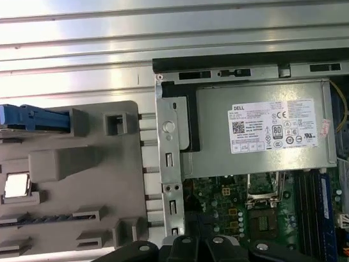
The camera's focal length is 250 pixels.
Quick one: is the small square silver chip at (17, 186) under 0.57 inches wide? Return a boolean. false
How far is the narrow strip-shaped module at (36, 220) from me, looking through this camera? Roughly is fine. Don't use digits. fourteen inches
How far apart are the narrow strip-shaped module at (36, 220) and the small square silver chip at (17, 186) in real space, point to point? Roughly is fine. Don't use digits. two inches
